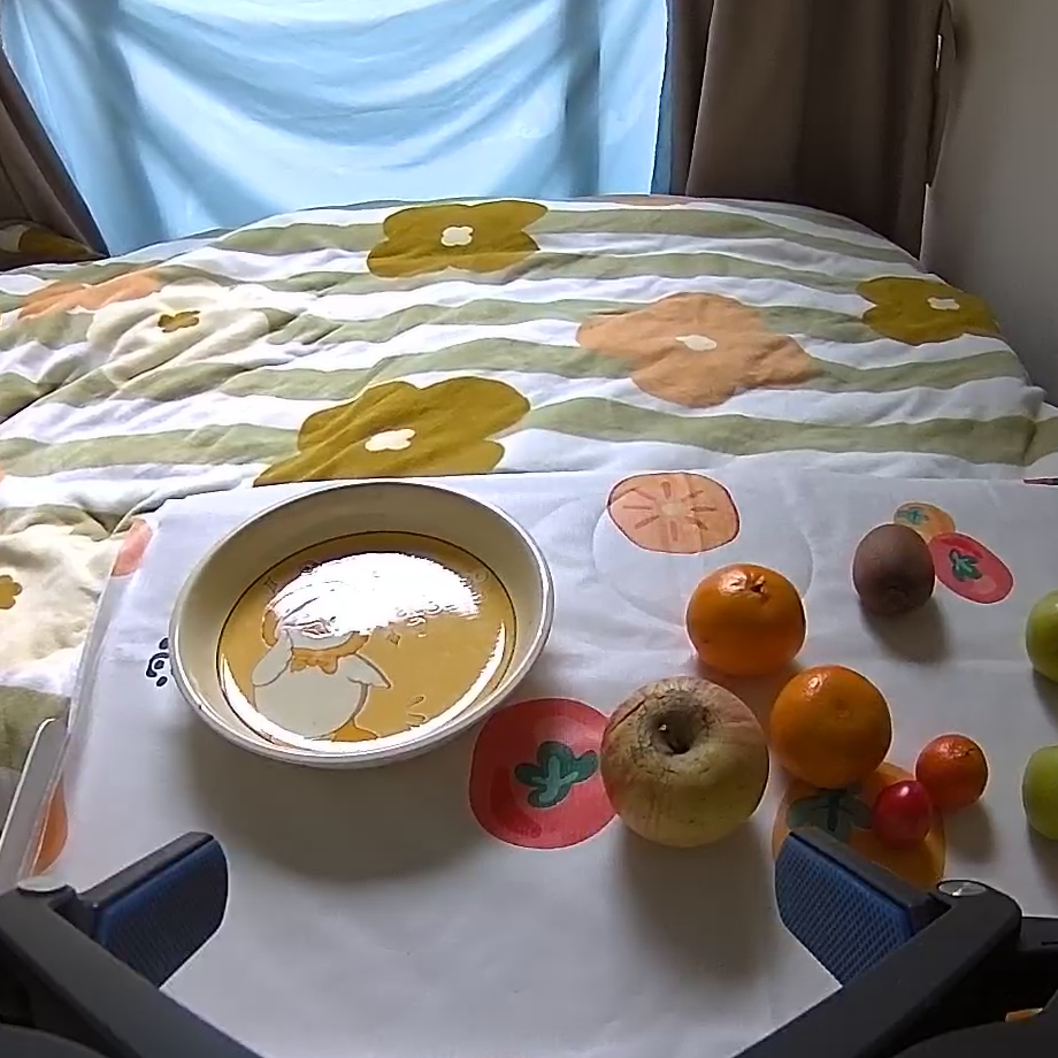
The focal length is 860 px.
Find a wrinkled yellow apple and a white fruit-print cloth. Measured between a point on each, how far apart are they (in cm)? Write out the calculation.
Wrinkled yellow apple: at (685, 759), depth ≈ 34.4 cm
White fruit-print cloth: at (400, 883), depth ≈ 37.1 cm
Difference across the image ≈ 13.4 cm
Depth difference = 37.1 - 34.4 = 2.7 cm
Straight-line distance = √(difference across the image² + depth difference²) = √(13.4² + 2.7²) = 13.7 cm
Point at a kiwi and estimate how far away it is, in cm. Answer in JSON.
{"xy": [895, 569], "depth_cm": 44.7}
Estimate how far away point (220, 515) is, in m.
0.545
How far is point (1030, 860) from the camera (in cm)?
35.5
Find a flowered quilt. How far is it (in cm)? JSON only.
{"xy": [400, 354], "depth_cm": 101.6}
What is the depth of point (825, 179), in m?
1.412
